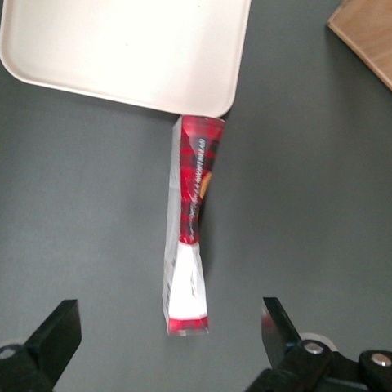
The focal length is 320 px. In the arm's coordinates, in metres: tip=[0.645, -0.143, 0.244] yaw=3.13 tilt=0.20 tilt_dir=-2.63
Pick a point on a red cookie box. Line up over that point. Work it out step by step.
Red cookie box: at (188, 230)
Where the gripper would land: (148, 230)
Offset right in the image: about 0.032 m
Offset up in the image: about 0.017 m
Image right, in the arm's axes = (cos(yaw), sin(yaw)) = (cos(3.13), sin(3.13)) = (-1.000, 0.012)
Image up, in the arm's axes = (-sin(yaw), cos(yaw)) = (-0.012, -1.000)
Move = offset right * image right + offset up * image up = 0.032 * (-1.000, 0.012) + 0.017 * (-0.012, -1.000) = (-0.032, -0.017) m
Goal = tip + move = (0.645, -0.143) + (-0.032, -0.017) = (0.613, -0.160) m
Length of the move = sqrt((-0.032)^2 + (-0.017)^2) = 0.036 m
Already lined up (within 0.02 m)? 0.036 >= 0.02, so no
